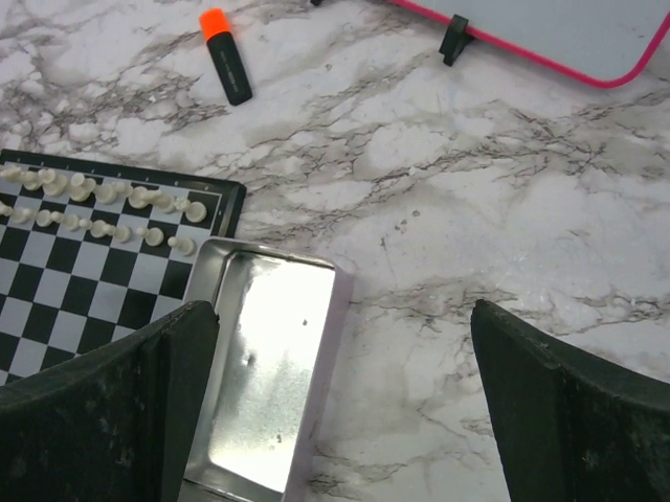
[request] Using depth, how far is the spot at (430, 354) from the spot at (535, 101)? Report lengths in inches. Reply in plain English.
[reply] Straight line: 8.6 inches.
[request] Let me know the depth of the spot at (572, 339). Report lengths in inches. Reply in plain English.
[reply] 12.3 inches, roughly.
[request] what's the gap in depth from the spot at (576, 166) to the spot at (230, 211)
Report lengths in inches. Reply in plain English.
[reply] by 2.2 inches
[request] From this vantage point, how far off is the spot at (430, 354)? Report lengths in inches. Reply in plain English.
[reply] Close to 13.2 inches.
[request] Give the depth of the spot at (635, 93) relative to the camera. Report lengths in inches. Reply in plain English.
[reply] 13.4 inches.
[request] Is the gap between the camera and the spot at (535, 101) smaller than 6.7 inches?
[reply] No
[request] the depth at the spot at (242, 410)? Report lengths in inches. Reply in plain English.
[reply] Around 14.3 inches.
